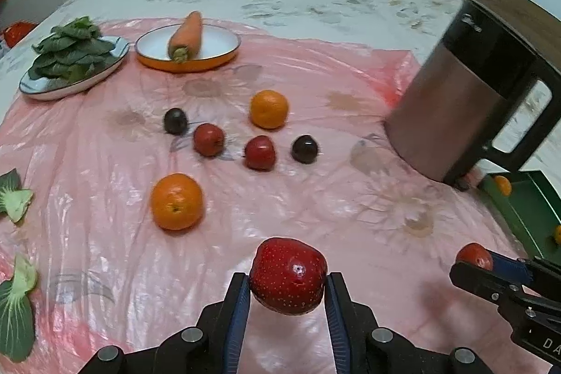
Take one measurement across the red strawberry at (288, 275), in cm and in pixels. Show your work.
True span ~ 3.2 cm
Endpoints: (277, 312), (300, 241)
Span in the image = sqrt((300 - 277)**2 + (312 - 241)**2) = 75 px
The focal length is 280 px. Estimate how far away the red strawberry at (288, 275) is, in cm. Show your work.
Distance = focal length * true span / span in the image = 280 * 3.2 / 75 = 11.9 cm
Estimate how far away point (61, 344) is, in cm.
13.8
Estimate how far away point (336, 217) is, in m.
0.251
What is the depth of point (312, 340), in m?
0.182
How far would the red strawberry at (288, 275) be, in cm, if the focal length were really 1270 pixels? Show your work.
Distance = focal length * true span / span in the image = 1270 * 3.2 / 75 = 54.2 cm
